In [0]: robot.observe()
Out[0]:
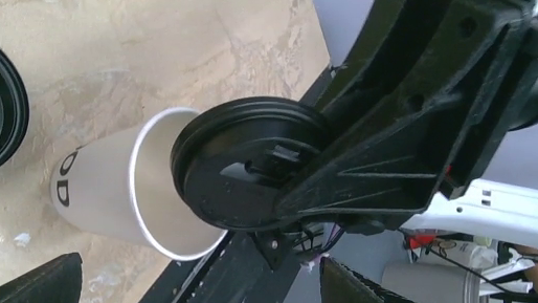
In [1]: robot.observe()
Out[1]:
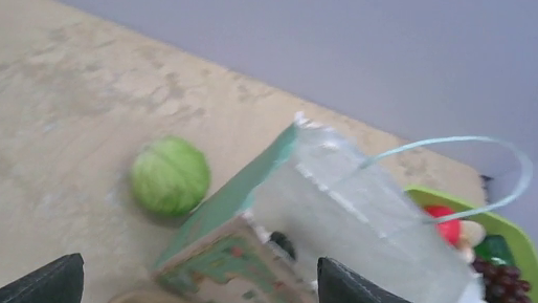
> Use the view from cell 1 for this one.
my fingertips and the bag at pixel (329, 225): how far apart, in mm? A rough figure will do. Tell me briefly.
It measures 294 mm.
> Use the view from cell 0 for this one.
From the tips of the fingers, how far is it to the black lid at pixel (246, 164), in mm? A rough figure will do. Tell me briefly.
The gap is 64 mm.
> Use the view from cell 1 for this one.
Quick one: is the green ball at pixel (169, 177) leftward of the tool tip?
yes
